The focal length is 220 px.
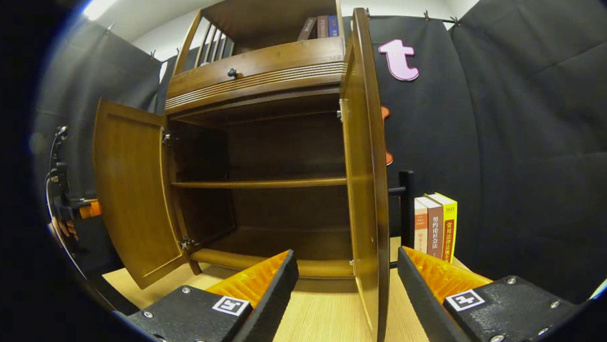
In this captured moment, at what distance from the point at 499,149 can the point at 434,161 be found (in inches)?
14.48

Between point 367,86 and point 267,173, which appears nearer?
point 367,86

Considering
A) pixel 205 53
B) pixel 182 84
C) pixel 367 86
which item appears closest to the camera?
pixel 367 86

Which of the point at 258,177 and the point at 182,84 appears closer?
the point at 182,84

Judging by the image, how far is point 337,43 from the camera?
1.430ft

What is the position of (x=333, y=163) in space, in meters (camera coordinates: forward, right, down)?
(0.815, 0.115, -0.035)

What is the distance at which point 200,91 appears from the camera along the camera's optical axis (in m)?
0.54

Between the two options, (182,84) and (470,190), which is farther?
(470,190)

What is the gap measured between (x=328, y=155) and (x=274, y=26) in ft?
2.55

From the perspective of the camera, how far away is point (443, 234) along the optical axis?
457 millimetres

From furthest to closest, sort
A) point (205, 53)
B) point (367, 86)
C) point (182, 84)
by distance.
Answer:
point (205, 53)
point (182, 84)
point (367, 86)

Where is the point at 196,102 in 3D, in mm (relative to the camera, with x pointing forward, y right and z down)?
(538, -324, -213)

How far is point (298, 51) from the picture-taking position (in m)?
0.46

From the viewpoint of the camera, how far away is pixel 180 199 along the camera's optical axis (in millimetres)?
638

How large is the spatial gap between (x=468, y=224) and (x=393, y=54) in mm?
1144

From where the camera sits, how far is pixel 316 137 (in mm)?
826

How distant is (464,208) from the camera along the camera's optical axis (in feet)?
2.81

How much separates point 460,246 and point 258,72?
50.57 inches

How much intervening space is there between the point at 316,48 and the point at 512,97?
0.92 m

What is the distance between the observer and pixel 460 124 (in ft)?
2.76

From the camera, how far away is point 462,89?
0.82m

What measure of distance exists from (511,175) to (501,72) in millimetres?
588

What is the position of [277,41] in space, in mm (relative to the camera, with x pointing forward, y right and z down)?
(885, -166, -730)
